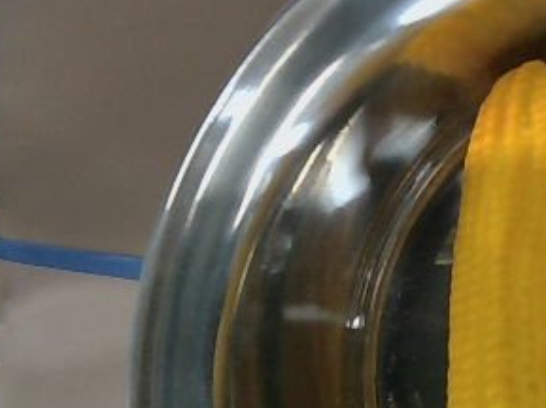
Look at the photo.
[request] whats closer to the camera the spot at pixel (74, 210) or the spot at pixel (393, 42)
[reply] the spot at pixel (393, 42)
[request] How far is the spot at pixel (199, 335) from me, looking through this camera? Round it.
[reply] 23cm
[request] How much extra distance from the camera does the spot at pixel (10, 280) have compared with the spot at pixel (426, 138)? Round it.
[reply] 19cm
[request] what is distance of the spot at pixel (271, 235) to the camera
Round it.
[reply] 24cm
